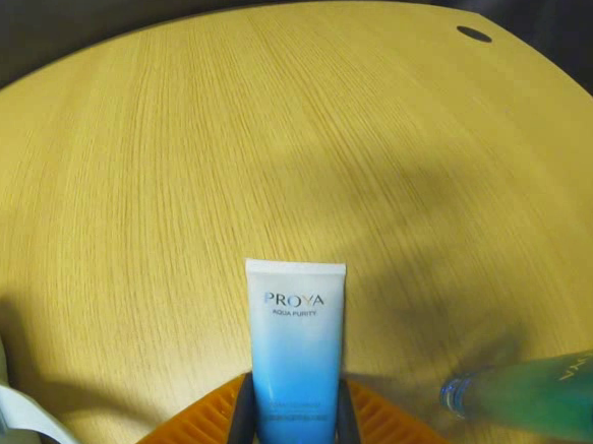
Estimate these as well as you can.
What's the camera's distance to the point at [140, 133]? Its depth is about 21.5 centimetres.
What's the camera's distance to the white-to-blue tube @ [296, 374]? Its depth is about 11.0 centimetres.
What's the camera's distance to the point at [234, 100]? Its depth is about 23.2 centimetres.
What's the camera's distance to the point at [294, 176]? Its depth is about 19.6 centimetres.
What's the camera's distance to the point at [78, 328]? Its depth is about 14.5 centimetres.
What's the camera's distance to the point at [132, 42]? Its depth is about 30.1 centimetres.
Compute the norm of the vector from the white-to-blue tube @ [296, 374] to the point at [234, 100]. About 21.7 centimetres.
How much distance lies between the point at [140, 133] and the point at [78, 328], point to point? 15.9 centimetres or so.
